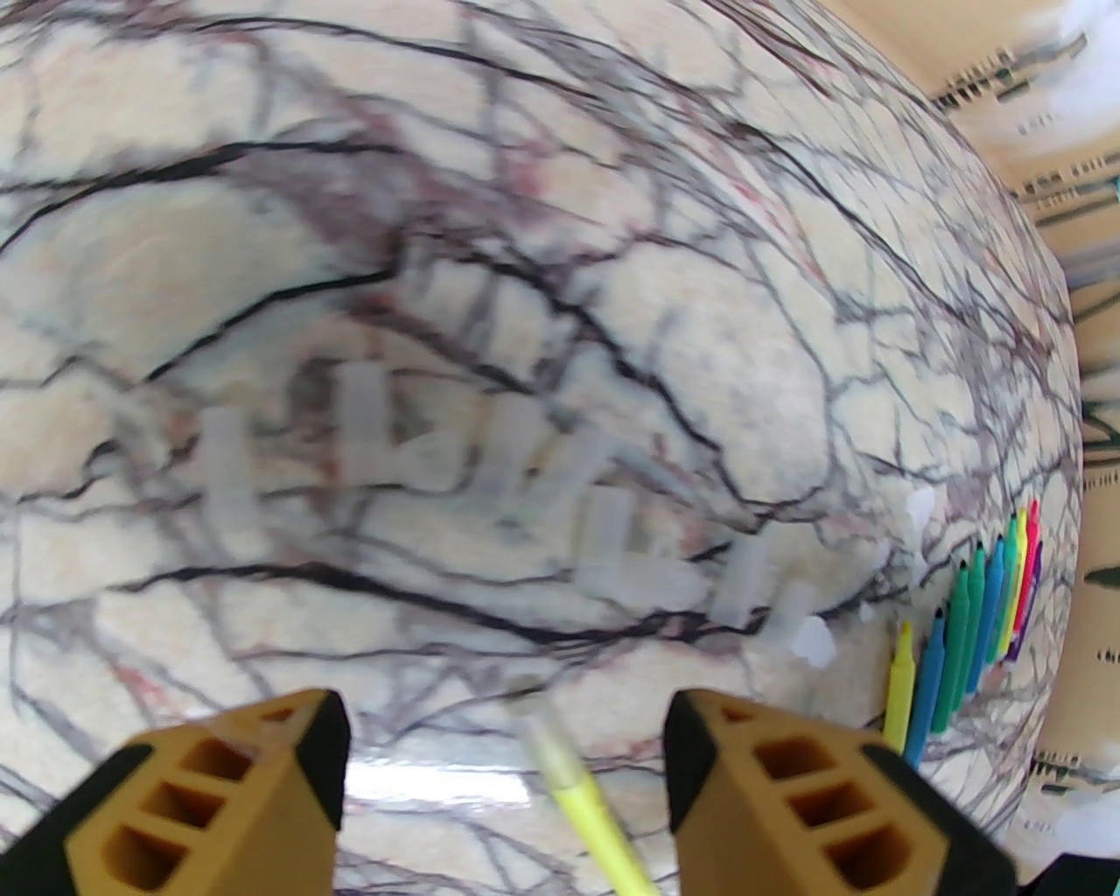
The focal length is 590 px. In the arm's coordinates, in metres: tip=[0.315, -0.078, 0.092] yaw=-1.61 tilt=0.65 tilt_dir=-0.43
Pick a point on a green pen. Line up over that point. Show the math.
Green pen: at (958, 608)
Where the gripper would land: (401, 612)
Gap right in the picture: about 0.329 m
Gap up in the picture: about -0.044 m
Picture right, in the arm's axes = (cos(yaw), sin(yaw)) = (cos(-1.61), sin(-1.61)) = (-0.039, -0.999)
Picture up, in the arm's axes = (-sin(yaw), cos(yaw)) = (0.999, -0.039)
Move = gap right * picture right + gap up * picture up = 0.329 * (-0.039, -0.999) + (-0.044) * (0.999, -0.039) = (-0.057, -0.327) m
New position = tip + move = (0.315, -0.078) + (-0.057, -0.327) = (0.258, -0.405) m
Distance to move = sqrt((-0.057)^2 + (-0.327)^2) = 0.332 m
Lined up already (within 0.02 m)? 0.332 >= 0.02, so no
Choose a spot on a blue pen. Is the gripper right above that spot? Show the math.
Blue pen: at (934, 648)
Where the gripper would land: (401, 612)
Gap right in the picture: about 0.299 m
Gap up in the picture: about -0.063 m
Picture right, in the arm's axes = (cos(yaw), sin(yaw)) = (cos(-1.61), sin(-1.61)) = (-0.039, -0.999)
Picture up, in the arm's axes = (-sin(yaw), cos(yaw)) = (0.999, -0.039)
Move = gap right * picture right + gap up * picture up = 0.299 * (-0.039, -0.999) + (-0.063) * (0.999, -0.039) = (-0.075, -0.296) m
New position = tip + move = (0.315, -0.078) + (-0.075, -0.296) = (0.240, -0.374) m
Distance to move = sqrt((-0.075)^2 + (-0.296)^2) = 0.305 m
Lined up (within 0.02 m)? 0.305 >= 0.02, so no
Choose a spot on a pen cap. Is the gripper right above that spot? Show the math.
Pen cap: at (538, 726)
Where the gripper would land: (401, 612)
Gap right in the picture: about 0.046 m
Gap up in the picture: about -0.045 m
Picture right, in the arm's axes = (cos(yaw), sin(yaw)) = (cos(-1.61), sin(-1.61)) = (-0.039, -0.999)
Picture up, in the arm's axes = (-sin(yaw), cos(yaw)) = (0.999, -0.039)
Move = gap right * picture right + gap up * picture up = 0.046 * (-0.039, -0.999) + (-0.045) * (0.999, -0.039) = (-0.047, -0.044) m
New position = tip + move = (0.315, -0.078) + (-0.047, -0.044) = (0.268, -0.122) m
Distance to move = sqrt((-0.047)^2 + (-0.044)^2) = 0.064 m
Lined up (within 0.02 m)? 0.064 >= 0.02, so no
